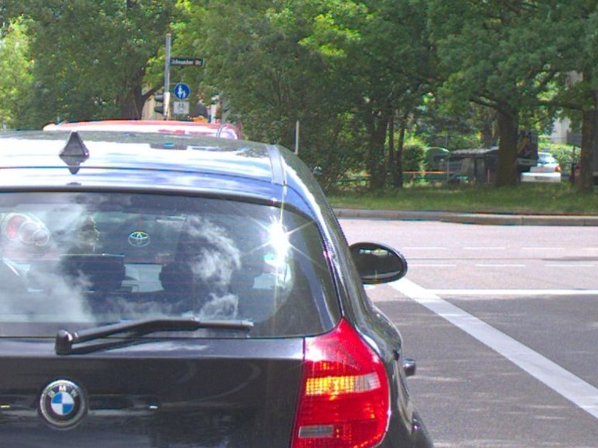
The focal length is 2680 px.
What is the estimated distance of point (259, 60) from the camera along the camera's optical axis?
239 feet

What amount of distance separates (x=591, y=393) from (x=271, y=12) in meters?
54.0

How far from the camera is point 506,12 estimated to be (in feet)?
217

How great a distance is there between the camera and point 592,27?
56.3 meters

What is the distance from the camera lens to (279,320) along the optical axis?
6227mm

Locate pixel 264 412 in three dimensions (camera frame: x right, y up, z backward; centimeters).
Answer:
(-7, -39, -565)

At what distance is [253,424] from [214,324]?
245 mm

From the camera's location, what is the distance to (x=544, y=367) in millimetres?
16260

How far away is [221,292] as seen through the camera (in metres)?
6.27

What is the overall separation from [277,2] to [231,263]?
6817 centimetres

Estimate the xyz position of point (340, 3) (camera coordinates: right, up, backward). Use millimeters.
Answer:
(999, 5260, -64398)

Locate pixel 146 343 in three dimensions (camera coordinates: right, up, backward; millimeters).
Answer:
(-320, -249, -5643)

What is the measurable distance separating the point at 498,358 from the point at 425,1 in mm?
46759

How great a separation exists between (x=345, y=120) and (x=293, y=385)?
65.1m

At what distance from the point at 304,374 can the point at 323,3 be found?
58.8 m

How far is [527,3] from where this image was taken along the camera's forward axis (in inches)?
2623

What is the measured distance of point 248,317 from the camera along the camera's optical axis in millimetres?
6230

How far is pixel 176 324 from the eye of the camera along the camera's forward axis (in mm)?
5787
